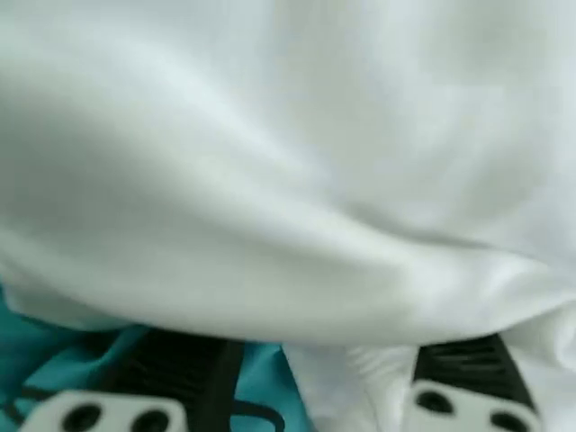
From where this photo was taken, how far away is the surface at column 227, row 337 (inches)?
~5.0 inches
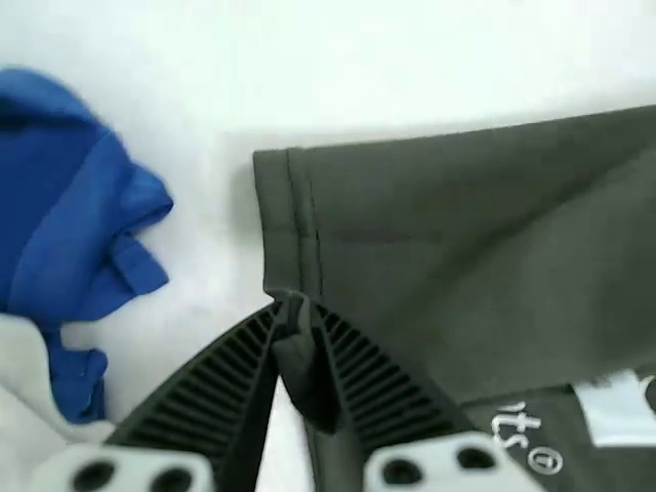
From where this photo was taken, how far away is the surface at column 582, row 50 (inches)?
~6.3 inches
